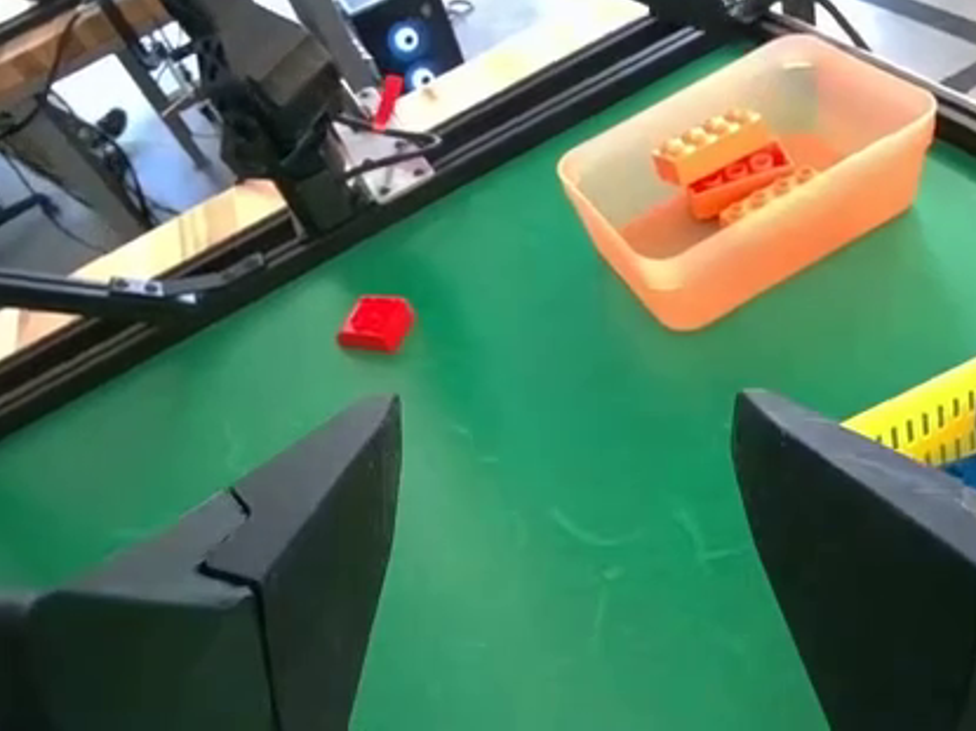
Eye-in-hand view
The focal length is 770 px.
Q: If the orange block at (x=697, y=153) swapped spots with whatever lies at the centre of the frame, would the orange block at (x=697, y=153) head left or right?
A: left
Q: Were the red block at (x=379, y=323) swapped with the orange block at (x=697, y=153), would the red block at (x=379, y=323) move toward the left side of the frame?
A: no
Q: Discarding the one that sits lower in the picture, which of the orange block at (x=697, y=153) or the red block at (x=379, y=323) is kept?
A: the orange block
Q: Going to the red block at (x=379, y=323) and then back again, does the gripper move leftward first, in the camera's view?
A: yes
